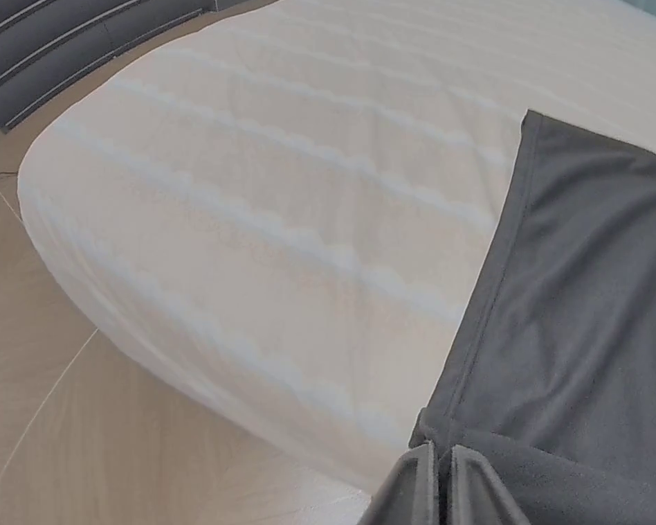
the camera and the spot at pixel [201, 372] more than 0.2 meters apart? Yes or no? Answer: Yes
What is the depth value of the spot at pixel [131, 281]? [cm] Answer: It's about 25.1 centimeters away.
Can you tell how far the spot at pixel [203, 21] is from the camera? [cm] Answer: The spot at pixel [203, 21] sits about 171.5 centimeters away.
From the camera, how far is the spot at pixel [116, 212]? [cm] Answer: Close to 27.2 centimeters.
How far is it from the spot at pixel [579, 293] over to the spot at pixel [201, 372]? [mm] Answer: I get 258 millimeters.
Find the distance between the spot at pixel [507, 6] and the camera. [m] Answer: The camera is 0.541 meters from the spot at pixel [507, 6].
